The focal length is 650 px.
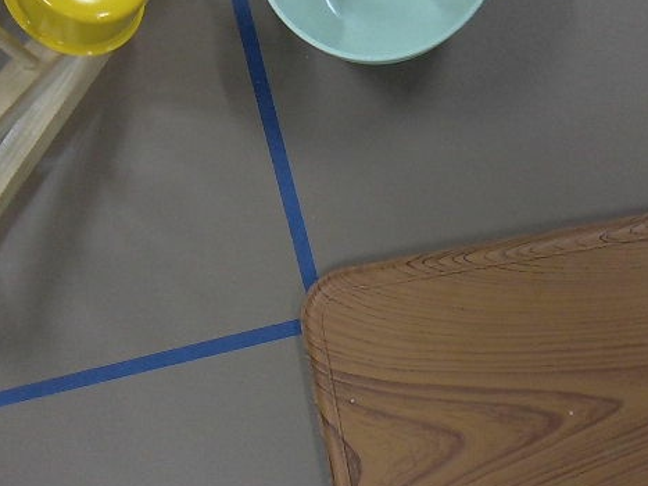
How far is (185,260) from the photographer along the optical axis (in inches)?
16.26

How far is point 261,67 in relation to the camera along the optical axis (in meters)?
0.41

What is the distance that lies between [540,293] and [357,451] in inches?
5.68

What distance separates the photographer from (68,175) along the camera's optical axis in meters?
0.42

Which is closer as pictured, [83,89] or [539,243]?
[539,243]

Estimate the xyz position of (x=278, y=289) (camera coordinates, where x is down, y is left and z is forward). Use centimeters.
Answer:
(2.9, 2.9, 40.5)

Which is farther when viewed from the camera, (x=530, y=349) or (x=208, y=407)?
(x=208, y=407)

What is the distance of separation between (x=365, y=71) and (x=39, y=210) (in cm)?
22.6

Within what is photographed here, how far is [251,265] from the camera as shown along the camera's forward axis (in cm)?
40.8

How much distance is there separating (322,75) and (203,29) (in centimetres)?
8.1

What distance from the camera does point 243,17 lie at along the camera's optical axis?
412 millimetres

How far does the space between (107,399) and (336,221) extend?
0.19 metres

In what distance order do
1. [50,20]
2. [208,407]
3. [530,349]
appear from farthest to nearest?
1. [208,407]
2. [530,349]
3. [50,20]

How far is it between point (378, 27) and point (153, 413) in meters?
0.28

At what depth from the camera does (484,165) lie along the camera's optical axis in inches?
15.44

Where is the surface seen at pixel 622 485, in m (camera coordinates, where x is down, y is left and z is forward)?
(0.141, -0.174, 0.362)

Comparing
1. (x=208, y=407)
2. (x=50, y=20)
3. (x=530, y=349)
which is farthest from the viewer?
(x=208, y=407)

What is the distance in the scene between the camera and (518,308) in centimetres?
37.3

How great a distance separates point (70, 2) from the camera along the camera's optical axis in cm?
31.9

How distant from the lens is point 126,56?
16.55 inches

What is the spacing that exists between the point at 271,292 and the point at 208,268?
4.3 cm

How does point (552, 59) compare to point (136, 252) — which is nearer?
point (552, 59)

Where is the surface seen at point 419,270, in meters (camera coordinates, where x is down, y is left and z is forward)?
(0.016, -0.057, 0.384)
